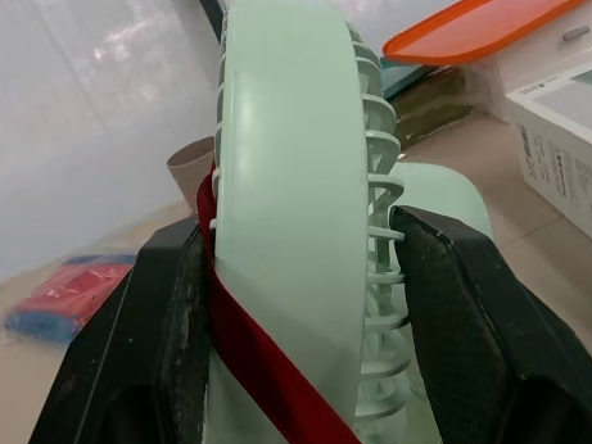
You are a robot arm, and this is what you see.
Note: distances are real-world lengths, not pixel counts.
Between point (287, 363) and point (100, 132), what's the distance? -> 788 mm
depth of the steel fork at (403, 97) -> No steel fork in view, so I can't say.
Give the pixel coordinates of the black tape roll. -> I can't answer that: there isn't a black tape roll in the photo.
